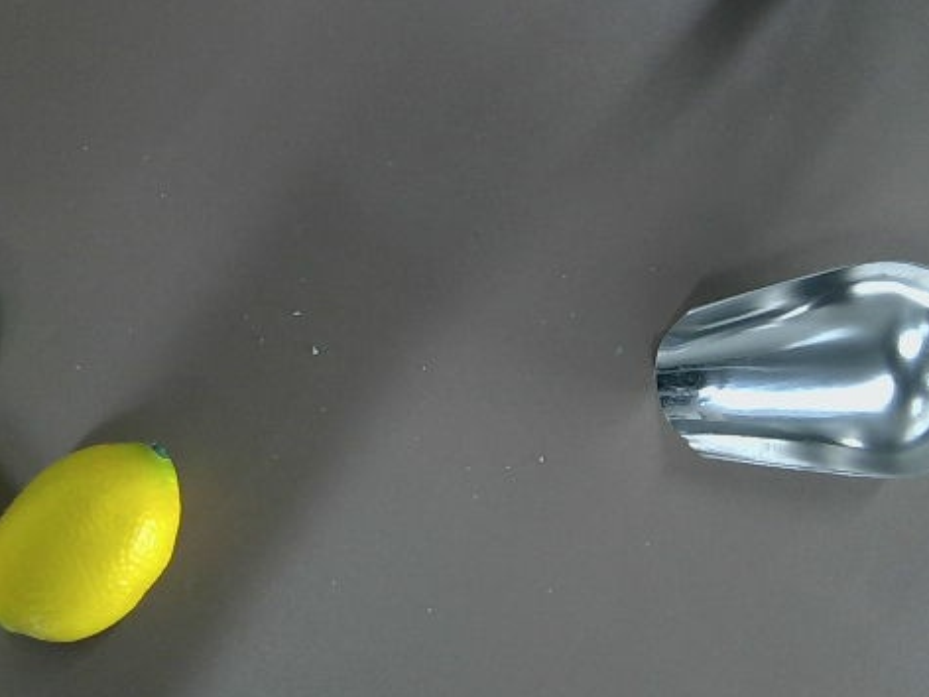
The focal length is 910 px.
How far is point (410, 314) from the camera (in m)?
0.428
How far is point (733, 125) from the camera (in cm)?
44.2
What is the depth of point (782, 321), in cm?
42.0
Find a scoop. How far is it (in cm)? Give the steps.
Pixel: (863, 371)
Edge pixels: (893, 262), (893, 475)
Size in the image = 475 - 262 = 213 px
Physical size ≈ 9.7 cm
Depth = focal length × physical size / size in the image = 910 × 9.7 / 213 = 41.4 cm
